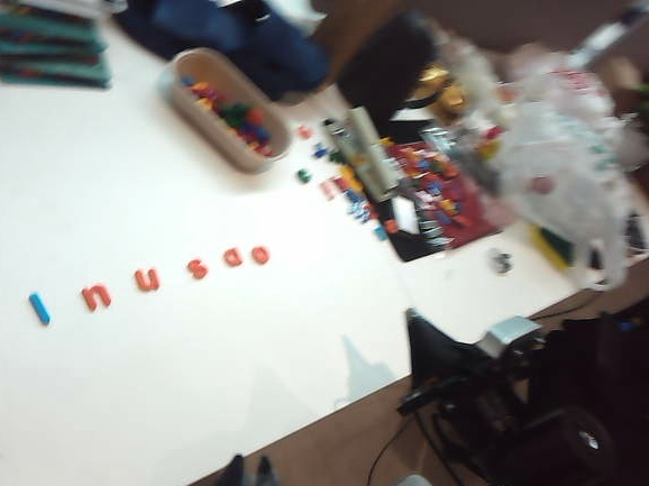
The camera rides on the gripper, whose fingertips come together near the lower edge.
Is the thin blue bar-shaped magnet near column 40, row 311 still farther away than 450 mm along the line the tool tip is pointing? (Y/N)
N
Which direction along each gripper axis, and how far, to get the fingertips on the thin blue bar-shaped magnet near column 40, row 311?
It's 232 mm to the left, 182 mm down and 328 mm forward in the gripper's frame.
